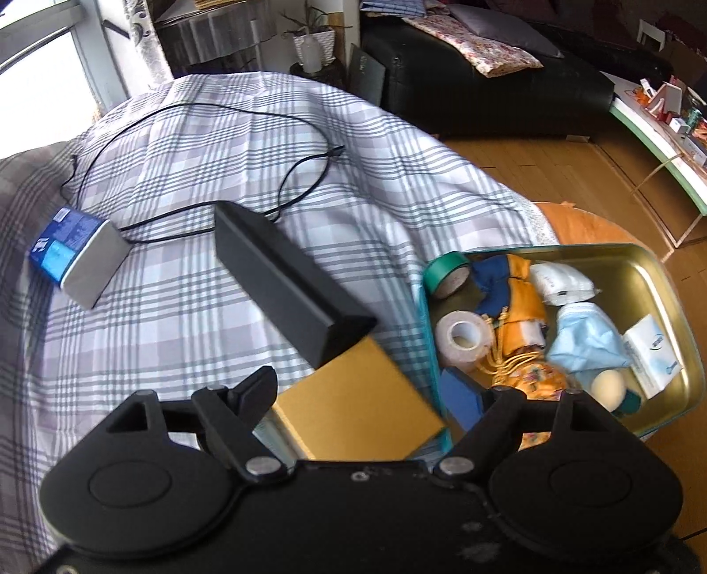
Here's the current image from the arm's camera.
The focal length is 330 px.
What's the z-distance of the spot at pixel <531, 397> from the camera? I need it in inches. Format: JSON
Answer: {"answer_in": 7.9}
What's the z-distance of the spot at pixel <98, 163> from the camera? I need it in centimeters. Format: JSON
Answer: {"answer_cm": 40.5}
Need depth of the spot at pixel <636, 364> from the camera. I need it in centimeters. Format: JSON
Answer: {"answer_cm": 22.6}
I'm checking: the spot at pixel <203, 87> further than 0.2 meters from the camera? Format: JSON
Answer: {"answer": true}
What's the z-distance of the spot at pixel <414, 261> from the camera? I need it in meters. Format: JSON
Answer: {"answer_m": 0.317}
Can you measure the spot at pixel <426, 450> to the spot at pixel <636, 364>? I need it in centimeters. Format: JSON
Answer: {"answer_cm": 21.7}
